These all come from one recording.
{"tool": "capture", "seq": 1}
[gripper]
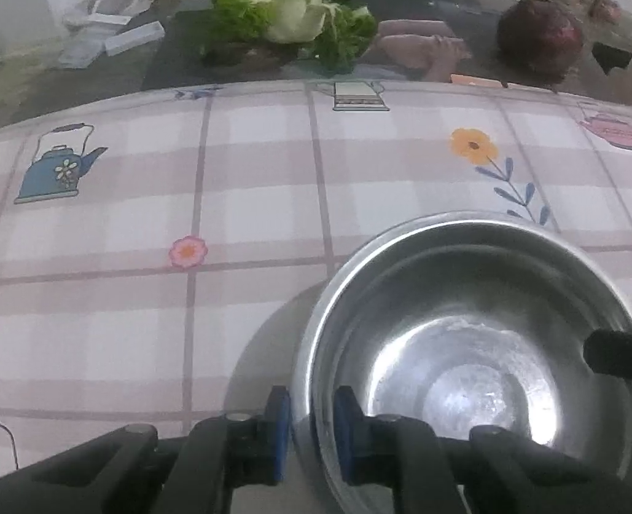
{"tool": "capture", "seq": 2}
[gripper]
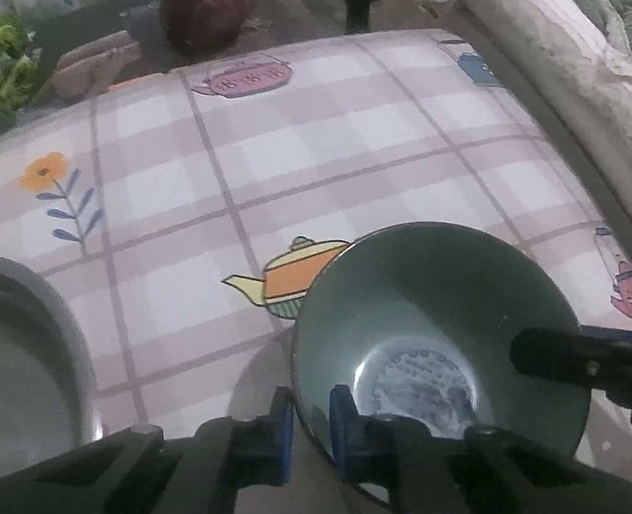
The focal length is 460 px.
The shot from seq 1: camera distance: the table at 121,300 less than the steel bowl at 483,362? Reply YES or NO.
NO
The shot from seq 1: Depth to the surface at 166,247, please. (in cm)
~24.8 centimeters
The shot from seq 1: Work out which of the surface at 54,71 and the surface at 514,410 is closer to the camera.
the surface at 514,410
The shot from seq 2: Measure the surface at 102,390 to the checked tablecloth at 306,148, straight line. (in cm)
~18.5 centimeters
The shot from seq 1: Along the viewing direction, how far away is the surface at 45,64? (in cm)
~116.9 centimeters
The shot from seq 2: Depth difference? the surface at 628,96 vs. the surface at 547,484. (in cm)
~19.4 centimeters
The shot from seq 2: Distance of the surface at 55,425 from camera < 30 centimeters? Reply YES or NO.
YES
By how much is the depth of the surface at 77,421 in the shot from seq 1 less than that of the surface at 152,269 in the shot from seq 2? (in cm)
4.0 centimeters
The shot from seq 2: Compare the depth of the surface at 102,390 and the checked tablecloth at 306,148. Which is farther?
the checked tablecloth at 306,148
